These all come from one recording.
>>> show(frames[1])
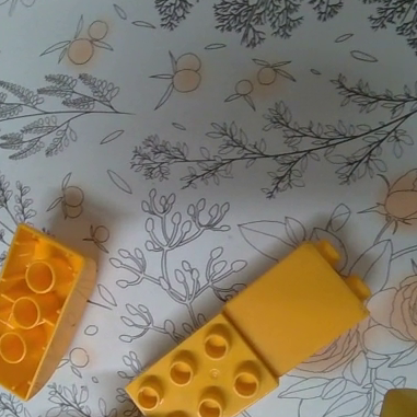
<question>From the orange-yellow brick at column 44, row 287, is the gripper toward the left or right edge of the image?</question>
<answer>Right</answer>
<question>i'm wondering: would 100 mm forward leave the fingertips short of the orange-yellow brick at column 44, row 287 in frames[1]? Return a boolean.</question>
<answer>False</answer>
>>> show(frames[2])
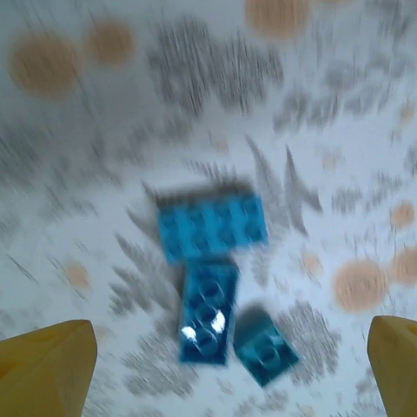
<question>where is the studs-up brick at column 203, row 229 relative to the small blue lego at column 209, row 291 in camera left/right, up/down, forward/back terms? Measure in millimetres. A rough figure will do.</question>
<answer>Left: 3 mm, up: 38 mm, back: 5 mm</answer>
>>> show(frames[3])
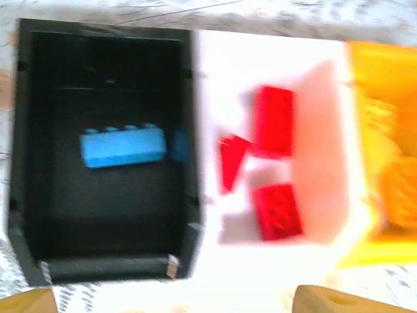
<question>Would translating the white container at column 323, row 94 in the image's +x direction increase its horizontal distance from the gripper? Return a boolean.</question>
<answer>True</answer>
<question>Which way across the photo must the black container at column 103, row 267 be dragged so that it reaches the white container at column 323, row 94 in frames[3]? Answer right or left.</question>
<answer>Right</answer>
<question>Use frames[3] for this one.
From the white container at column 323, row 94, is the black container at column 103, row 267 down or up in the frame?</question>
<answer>Down</answer>
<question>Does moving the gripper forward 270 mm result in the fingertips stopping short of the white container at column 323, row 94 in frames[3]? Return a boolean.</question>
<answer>False</answer>
